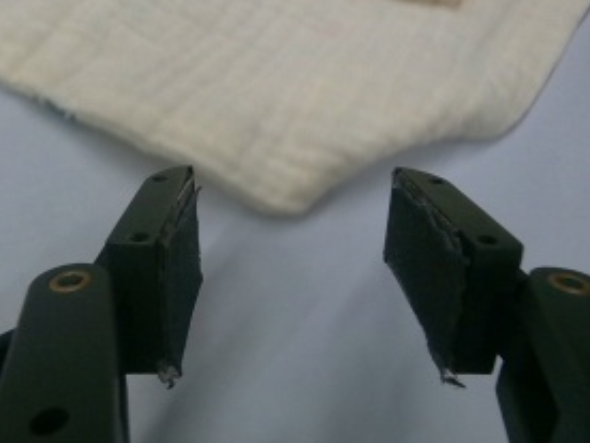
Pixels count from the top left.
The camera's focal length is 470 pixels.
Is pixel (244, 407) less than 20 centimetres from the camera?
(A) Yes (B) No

A

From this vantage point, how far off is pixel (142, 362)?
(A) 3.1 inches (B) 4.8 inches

A

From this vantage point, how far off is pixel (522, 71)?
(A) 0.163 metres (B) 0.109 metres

A

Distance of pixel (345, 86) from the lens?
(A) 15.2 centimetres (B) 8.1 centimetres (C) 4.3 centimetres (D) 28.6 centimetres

A

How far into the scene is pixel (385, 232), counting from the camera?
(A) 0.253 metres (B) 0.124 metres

B

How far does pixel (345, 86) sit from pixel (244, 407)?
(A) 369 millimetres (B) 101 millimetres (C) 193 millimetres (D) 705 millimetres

B

